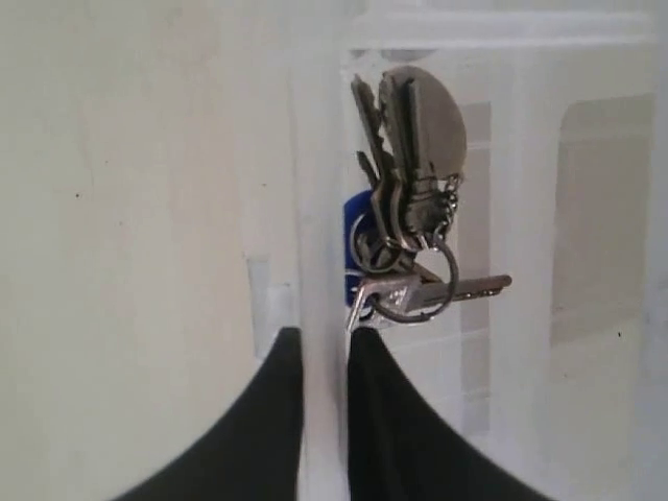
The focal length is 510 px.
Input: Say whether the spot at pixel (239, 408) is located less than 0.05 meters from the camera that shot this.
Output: no
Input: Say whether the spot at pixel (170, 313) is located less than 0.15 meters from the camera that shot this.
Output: no
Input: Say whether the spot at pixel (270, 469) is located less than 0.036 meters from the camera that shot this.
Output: no
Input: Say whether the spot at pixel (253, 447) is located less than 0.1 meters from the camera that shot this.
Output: yes
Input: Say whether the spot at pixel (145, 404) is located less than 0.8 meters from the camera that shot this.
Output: yes
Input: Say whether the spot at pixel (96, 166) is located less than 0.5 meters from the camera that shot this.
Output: yes
